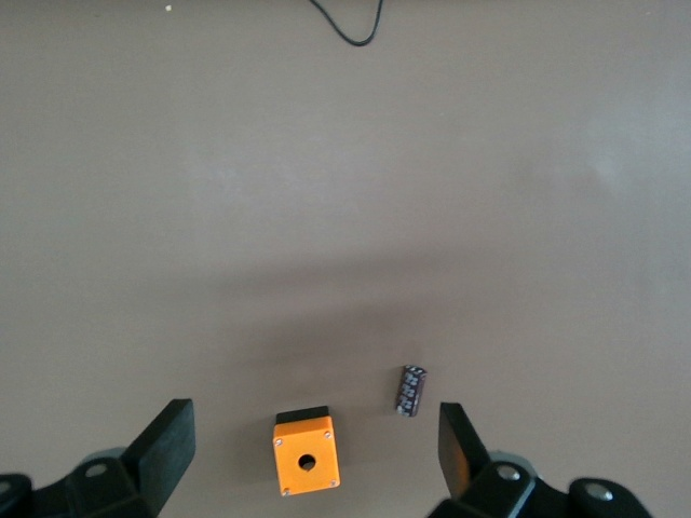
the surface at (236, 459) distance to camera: 0.560 m
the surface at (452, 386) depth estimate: 0.588 m
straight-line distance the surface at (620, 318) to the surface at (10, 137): 0.835 m
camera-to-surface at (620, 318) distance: 0.610 m
